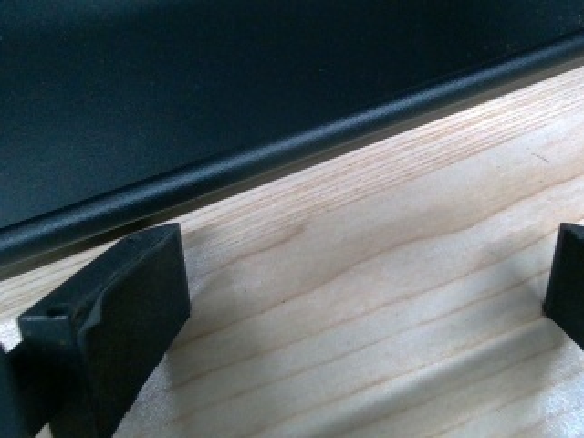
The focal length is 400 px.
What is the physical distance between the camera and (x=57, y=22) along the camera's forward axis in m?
0.179

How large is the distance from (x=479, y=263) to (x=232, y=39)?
0.130 metres

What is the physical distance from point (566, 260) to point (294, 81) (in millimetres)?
112

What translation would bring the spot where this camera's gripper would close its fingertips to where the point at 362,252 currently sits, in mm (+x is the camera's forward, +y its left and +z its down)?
(14, -3, 3)

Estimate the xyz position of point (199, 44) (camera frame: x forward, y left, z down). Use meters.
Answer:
(0.167, 0.038, -0.072)

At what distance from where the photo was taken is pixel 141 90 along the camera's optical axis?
15.9 centimetres

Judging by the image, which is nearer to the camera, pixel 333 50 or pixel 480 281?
pixel 480 281

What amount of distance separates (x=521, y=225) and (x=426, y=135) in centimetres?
4.5

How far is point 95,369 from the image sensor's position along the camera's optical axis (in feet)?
0.220

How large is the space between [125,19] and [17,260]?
112 mm

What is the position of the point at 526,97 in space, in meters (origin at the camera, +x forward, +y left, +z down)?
(0.145, -0.091, -0.047)

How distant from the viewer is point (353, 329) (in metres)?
0.117

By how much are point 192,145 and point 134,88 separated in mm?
38

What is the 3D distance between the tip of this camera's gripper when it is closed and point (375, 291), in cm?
1.8

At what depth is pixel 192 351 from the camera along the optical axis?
119mm

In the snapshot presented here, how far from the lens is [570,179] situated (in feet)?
0.424

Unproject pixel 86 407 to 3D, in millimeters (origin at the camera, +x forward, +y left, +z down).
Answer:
(67, 33, 31)

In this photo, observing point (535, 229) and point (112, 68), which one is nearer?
point (535, 229)

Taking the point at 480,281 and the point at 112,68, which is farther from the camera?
the point at 112,68

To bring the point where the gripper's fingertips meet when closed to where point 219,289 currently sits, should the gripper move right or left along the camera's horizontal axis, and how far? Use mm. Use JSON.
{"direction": "left", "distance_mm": 42}

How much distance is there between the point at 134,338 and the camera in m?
0.078

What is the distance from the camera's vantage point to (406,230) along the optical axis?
0.418ft

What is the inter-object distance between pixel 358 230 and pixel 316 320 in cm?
3.2

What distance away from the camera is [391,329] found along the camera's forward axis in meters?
0.116

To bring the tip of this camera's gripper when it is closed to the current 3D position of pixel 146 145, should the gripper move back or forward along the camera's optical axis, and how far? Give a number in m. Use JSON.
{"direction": "forward", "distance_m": 0.036}
